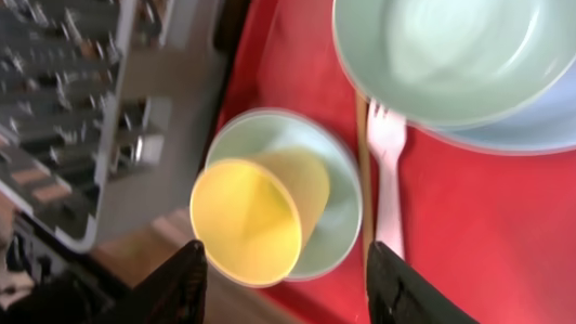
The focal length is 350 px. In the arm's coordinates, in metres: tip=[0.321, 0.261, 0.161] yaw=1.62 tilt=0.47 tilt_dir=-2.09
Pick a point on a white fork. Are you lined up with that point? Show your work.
White fork: pixel (387, 127)
Going straight down, the gripper lands at: (379, 139)
Gap right in the picture ≈ 0.004 m
Gap up in the picture ≈ 0.009 m
Picture right, in the arm's axes = (cos(yaw), sin(yaw)) = (cos(1.62), sin(1.62)) = (-0.049, 0.999)
Picture up, in the arm's axes = (-sin(yaw), cos(yaw)) = (-0.999, -0.049)
Move = gap right × picture right + gap up × picture up = 0.004 × (-0.049, 0.999) + 0.009 × (-0.999, -0.049) = (-0.009, 0.004) m
New position = tip + move = (0.321, 0.261) + (-0.009, 0.004) = (0.312, 0.265) m
Distance to move = √((-0.009)² + 0.004²) = 0.010 m
Lined up (within 0.02 m)? 0.010 < 0.02, so yes
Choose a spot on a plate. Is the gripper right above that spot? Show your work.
Plate: pixel (269, 129)
Going straight down, the gripper lands at: (379, 139)
Gap right in the picture ≈ -0.072 m
Gap up in the picture ≈ 0.006 m
Picture right, in the arm's axes = (cos(yaw), sin(yaw)) = (cos(1.62), sin(1.62)) = (-0.049, 0.999)
Picture up, in the arm's axes = (-sin(yaw), cos(yaw)) = (-0.999, -0.049)
Move = gap right × picture right + gap up × picture up = -0.072 × (-0.049, 0.999) + 0.006 × (-0.999, -0.049) = (-0.002, -0.072) m
New position = tip + move = (0.321, 0.261) + (-0.002, -0.072) = (0.319, 0.189) m
Distance to move = √((-0.002)² + (-0.072)²) = 0.072 m
Lined up (within 0.02 m)? 0.072 ≥ 0.02, so no
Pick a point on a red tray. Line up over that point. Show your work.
Red tray: pixel (519, 225)
Going straight down, the gripper lands at: (379, 139)
Gap right in the picture ≈ 0.089 m
Gap up in the picture ≈ -0.050 m
Picture right, in the arm's axes = (cos(yaw), sin(yaw)) = (cos(1.62), sin(1.62)) = (-0.049, 0.999)
Picture up, in the arm's axes = (-sin(yaw), cos(yaw)) = (-0.999, -0.049)
Move = gap right × picture right + gap up × picture up = 0.089 × (-0.049, 0.999) + (-0.050) × (-0.999, -0.049) = (0.046, 0.091) m
New position = tip + move = (0.321, 0.261) + (0.046, 0.091) = (0.367, 0.352) m
Distance to move = √(0.046² + 0.091²) = 0.102 m
Lined up already (within 0.02 m)? 0.102 ≥ 0.02, so no
